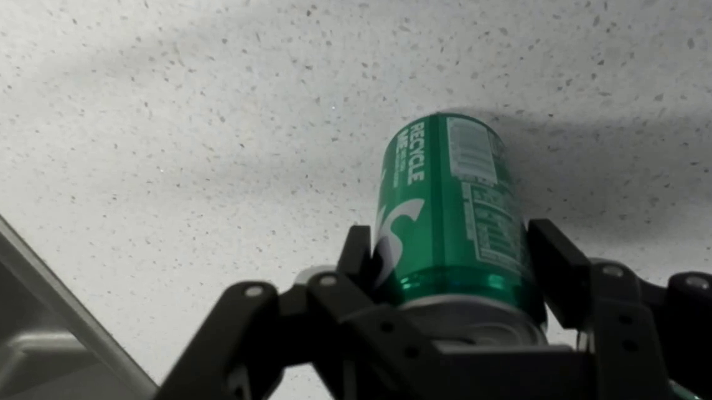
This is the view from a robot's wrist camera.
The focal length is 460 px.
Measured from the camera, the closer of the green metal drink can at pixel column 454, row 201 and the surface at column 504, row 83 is the green metal drink can at pixel column 454, row 201.
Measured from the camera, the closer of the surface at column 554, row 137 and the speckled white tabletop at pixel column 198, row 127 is the surface at column 554, row 137.
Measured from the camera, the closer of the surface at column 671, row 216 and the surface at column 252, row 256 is the surface at column 671, row 216.
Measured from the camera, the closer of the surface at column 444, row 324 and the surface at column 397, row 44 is the surface at column 444, row 324.
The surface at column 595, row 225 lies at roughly 22.0 centimeters from the camera.
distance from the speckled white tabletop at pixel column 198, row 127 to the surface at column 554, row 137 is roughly 17.2 centimeters
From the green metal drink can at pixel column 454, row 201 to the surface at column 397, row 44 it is 7.6 centimeters.
